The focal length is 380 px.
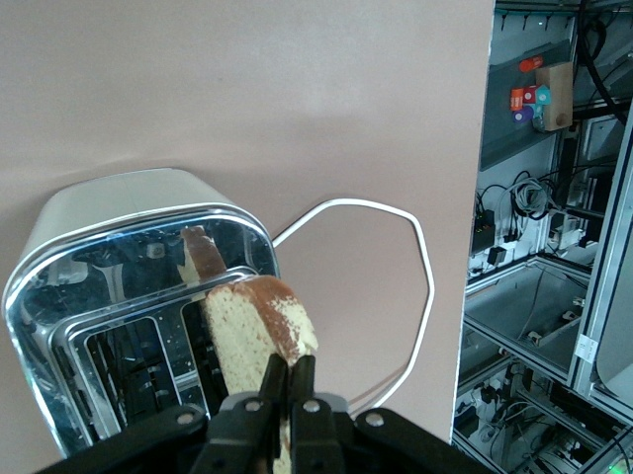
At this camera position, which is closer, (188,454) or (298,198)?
(188,454)

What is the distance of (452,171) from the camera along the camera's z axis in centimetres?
56.0

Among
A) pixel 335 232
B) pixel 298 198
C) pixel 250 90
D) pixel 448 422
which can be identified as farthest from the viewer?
pixel 448 422

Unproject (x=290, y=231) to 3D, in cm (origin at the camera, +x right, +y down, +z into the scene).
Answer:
(-3.4, -0.9, 45.5)

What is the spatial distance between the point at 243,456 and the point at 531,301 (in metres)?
2.595

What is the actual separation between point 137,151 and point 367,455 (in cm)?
33.7

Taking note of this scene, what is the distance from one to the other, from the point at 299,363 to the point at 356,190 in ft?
1.184

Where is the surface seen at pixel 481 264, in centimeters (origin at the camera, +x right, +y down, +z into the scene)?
(74.7, 11.7, 176.1)

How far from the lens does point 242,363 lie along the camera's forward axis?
0.607ft

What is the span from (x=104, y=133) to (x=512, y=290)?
7.415 feet

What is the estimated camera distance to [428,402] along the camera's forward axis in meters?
0.715

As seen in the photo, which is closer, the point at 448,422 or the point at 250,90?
the point at 250,90

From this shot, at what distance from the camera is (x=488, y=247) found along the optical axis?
1.704 meters

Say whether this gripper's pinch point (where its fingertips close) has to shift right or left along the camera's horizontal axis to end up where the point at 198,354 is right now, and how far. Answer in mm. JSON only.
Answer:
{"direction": "left", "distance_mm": 66}

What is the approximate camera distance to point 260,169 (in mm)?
416

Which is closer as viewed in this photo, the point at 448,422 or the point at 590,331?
the point at 448,422

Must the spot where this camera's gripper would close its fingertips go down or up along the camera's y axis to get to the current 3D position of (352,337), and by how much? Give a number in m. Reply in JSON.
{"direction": "down", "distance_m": 0.086}

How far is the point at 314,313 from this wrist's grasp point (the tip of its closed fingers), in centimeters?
35.4

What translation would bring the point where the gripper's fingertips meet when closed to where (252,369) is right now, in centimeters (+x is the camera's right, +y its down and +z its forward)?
(-2.0, 0.1, 1.3)

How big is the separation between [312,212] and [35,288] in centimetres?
30.9

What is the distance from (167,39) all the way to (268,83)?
101 millimetres

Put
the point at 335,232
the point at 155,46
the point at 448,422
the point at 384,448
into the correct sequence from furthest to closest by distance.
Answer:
the point at 448,422 → the point at 335,232 → the point at 155,46 → the point at 384,448

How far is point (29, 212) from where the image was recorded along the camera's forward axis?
0.325 m

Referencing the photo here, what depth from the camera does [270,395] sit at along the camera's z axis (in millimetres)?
126

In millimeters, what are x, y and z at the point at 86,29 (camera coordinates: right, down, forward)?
(-189, -170, 307)

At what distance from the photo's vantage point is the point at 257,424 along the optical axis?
0.108 m

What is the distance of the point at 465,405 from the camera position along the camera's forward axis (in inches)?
81.58
